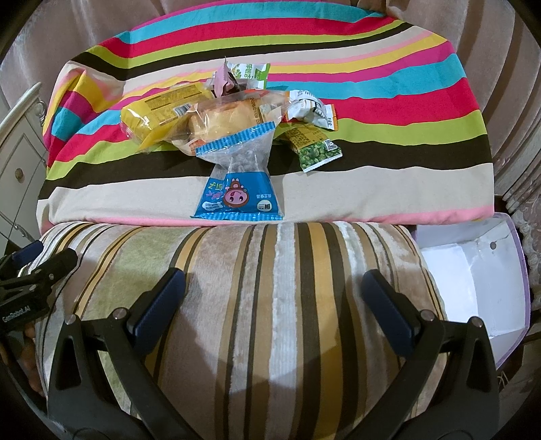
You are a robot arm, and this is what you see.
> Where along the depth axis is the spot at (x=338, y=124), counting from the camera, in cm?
24.2
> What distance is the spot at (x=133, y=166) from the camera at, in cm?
22.0
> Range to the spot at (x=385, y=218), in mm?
179
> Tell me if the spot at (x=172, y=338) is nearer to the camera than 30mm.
No
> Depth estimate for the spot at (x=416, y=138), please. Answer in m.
0.232
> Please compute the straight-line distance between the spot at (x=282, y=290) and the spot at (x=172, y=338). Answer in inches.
2.5
